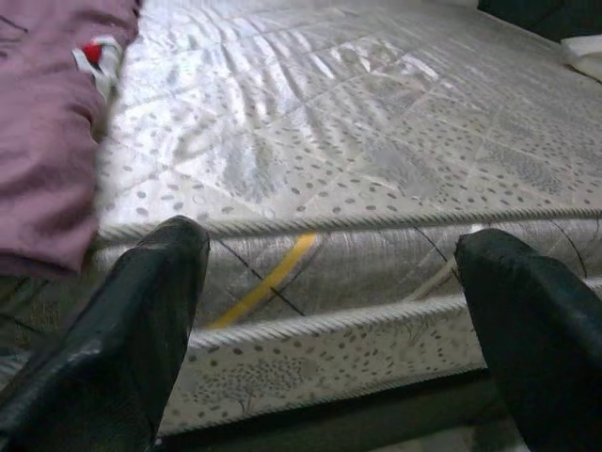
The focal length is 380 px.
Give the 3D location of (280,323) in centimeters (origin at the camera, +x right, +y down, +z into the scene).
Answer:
(-1.5, 7.3, 27.2)

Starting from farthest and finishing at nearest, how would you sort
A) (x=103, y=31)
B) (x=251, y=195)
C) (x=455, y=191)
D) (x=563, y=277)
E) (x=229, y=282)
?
(x=103, y=31) → (x=455, y=191) → (x=251, y=195) → (x=229, y=282) → (x=563, y=277)

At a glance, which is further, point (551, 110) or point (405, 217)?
point (551, 110)

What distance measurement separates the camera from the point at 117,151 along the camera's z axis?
0.294 meters

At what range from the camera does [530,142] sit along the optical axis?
0.487 m

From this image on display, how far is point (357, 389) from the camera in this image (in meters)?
0.380

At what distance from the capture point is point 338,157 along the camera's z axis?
1.171 ft

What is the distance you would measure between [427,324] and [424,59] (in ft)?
1.871

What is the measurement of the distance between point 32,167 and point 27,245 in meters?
0.043

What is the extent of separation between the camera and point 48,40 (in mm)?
367

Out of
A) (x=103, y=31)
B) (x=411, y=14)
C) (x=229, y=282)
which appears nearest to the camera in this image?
(x=229, y=282)

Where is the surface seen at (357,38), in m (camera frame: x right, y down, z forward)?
(0.112, -0.360, 0.754)

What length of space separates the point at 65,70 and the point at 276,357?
292mm

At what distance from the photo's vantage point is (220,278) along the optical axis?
24.2 centimetres

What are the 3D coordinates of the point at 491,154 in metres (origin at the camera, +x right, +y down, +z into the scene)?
(0.215, -0.075, 0.432)

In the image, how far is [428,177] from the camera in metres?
0.361

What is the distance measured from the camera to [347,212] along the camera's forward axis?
11.51 inches

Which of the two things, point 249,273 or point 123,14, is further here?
point 123,14

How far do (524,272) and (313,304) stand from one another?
0.211 meters

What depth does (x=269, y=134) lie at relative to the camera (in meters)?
0.368

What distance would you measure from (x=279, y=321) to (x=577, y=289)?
22.3 centimetres

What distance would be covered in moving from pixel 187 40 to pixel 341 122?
0.288 meters
